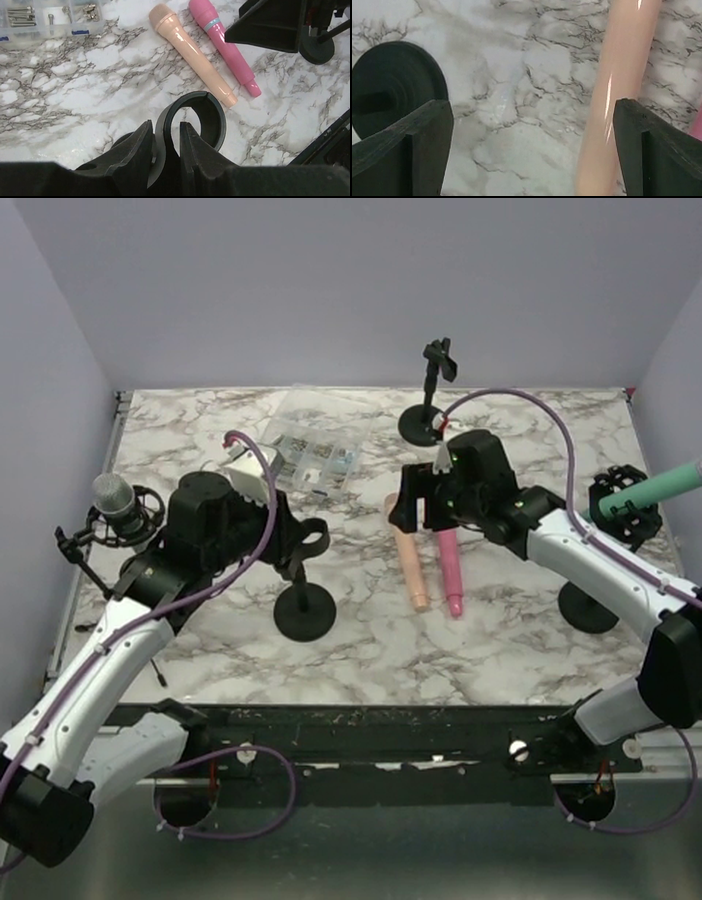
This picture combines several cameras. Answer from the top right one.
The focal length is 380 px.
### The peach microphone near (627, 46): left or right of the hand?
That's right.

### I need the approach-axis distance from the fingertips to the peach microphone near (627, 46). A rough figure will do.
About 0.09 m, forward only.

